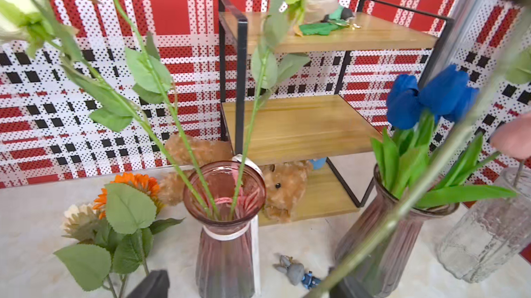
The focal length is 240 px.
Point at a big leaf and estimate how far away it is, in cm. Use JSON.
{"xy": [85, 259], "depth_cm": 39.4}
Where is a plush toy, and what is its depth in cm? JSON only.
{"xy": [285, 176], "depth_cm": 46.1}
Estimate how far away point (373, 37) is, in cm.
32.0
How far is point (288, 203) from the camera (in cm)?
46.8
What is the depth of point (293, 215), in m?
0.483
